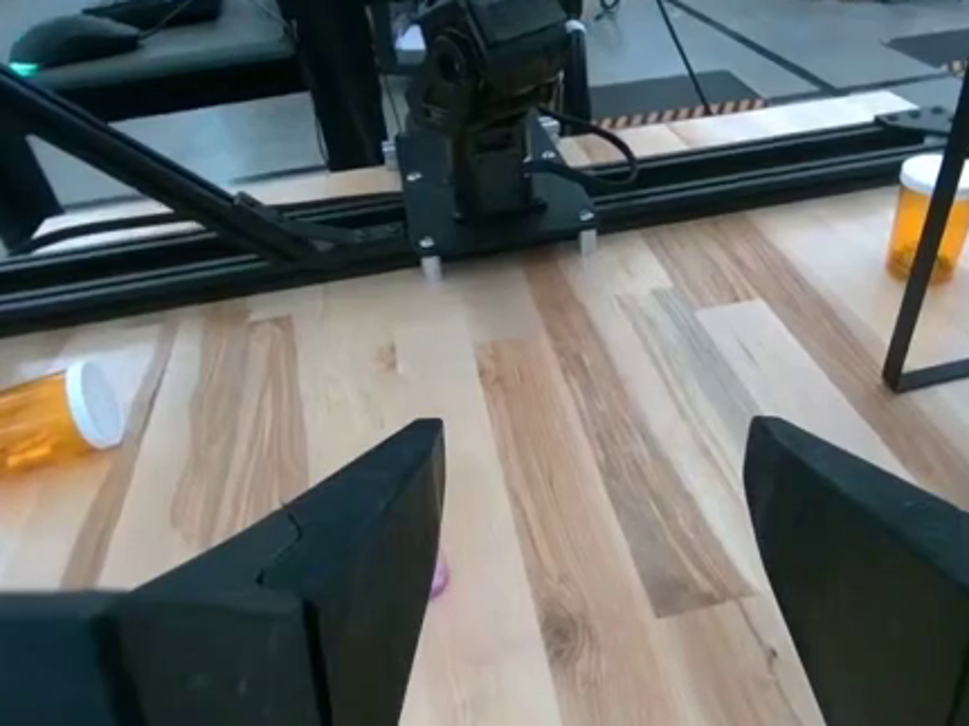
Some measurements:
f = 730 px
Tell me if the fingertips are on the left or right side of the orange bottle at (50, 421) as seen in the image.
A) right B) left
Answer: A)
quick one: does the white cap at (95, 407) have to move left or right to line up with the gripper?
A) left B) right
Answer: B)
